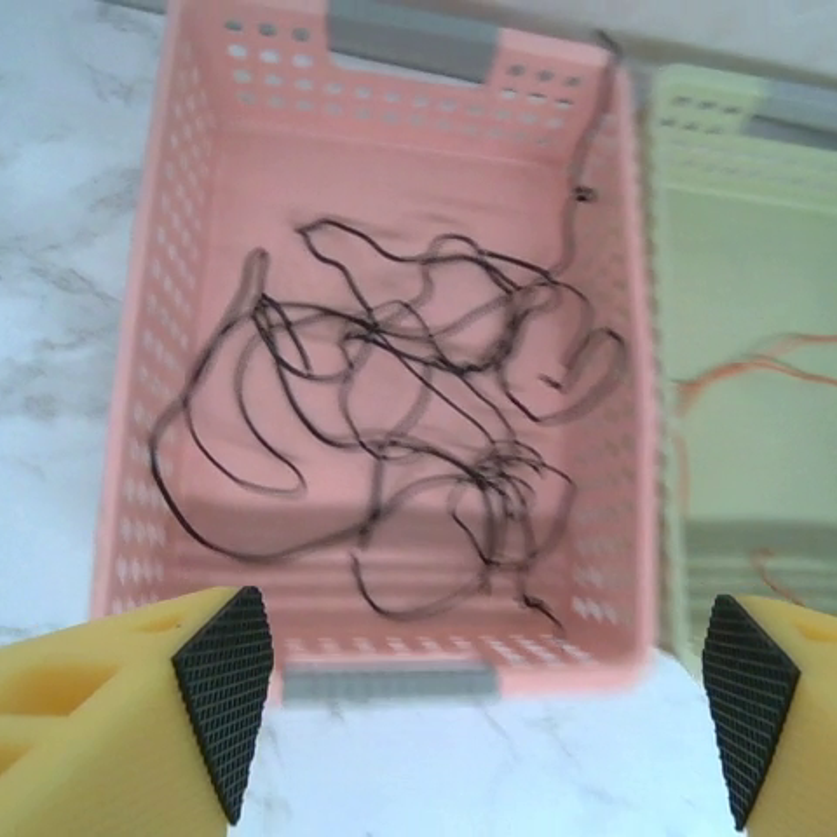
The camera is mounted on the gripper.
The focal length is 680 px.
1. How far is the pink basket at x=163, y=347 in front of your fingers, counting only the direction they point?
7.6 inches
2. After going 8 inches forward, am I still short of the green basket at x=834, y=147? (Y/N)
Y
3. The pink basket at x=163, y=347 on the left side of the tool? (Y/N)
Y
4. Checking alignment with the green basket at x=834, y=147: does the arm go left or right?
right
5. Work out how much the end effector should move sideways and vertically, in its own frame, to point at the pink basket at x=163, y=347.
left: 5.5 inches, down: 1.6 inches
